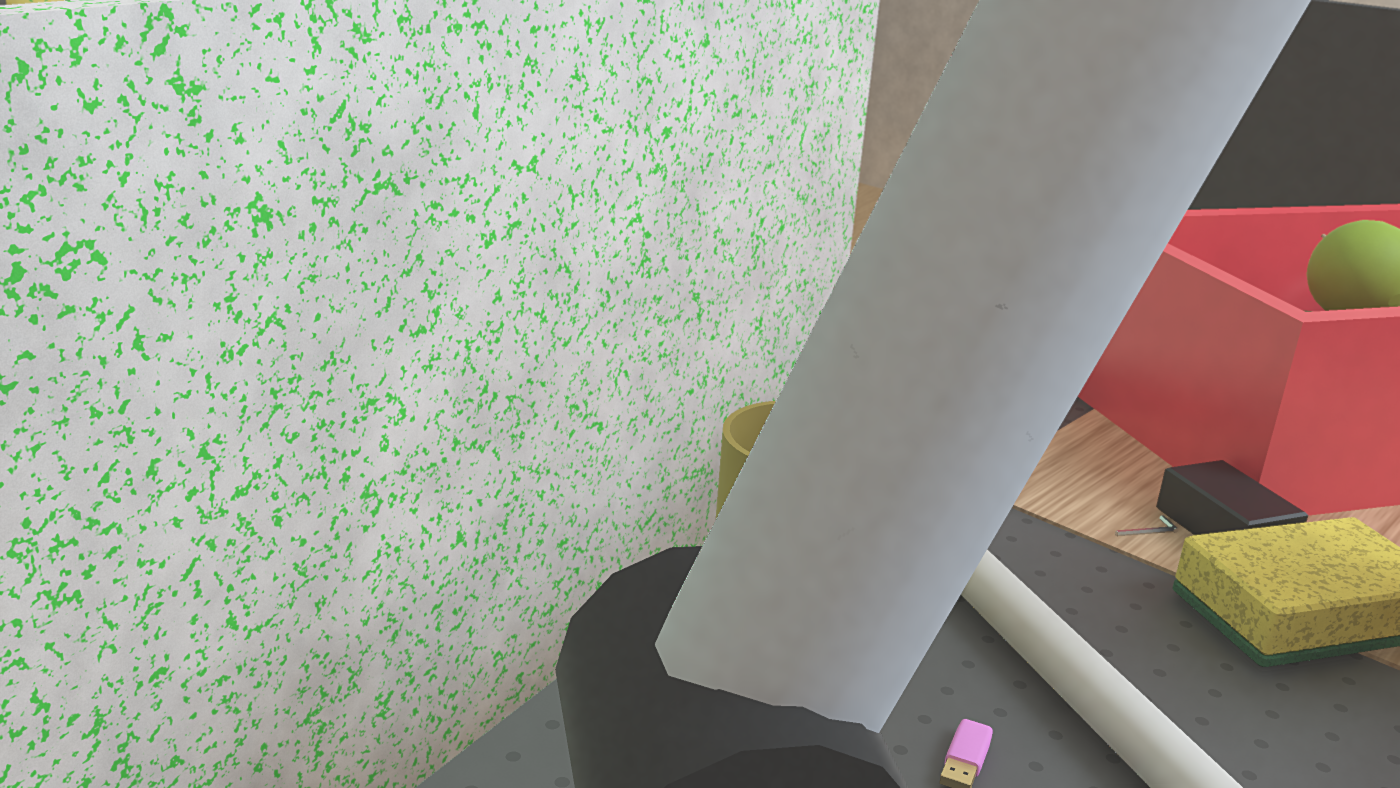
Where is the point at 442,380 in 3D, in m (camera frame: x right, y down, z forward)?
(-0.146, -0.008, 0.723)

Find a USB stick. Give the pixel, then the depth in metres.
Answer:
(966,754), 0.510 metres

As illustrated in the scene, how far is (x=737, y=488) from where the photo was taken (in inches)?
10.21

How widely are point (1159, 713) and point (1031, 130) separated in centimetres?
36.9

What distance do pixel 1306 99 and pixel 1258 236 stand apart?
319 mm

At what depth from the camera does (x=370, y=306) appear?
2.162 feet

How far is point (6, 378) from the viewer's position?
1.643 ft

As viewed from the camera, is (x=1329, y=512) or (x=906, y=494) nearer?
(x=906, y=494)

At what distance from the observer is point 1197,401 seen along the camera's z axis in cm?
74.9

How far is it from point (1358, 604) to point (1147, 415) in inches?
8.82

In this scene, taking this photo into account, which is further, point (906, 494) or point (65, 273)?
point (65, 273)

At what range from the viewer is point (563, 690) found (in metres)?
0.297

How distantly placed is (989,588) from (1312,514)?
0.821ft

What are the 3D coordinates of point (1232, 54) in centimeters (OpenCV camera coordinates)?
(8.8, -5.6, 21.2)

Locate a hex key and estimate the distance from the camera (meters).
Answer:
(1150, 530), 0.695 meters

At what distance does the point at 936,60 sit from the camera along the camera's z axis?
4.191 metres

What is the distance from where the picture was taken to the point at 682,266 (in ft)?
2.991

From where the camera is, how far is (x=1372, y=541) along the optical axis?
63.9 centimetres
